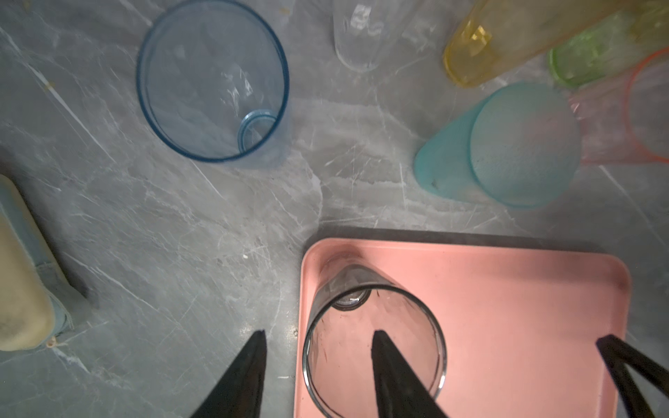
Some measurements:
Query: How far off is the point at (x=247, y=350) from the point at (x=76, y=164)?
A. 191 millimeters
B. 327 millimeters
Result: B
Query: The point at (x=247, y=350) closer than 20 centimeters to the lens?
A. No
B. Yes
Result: B
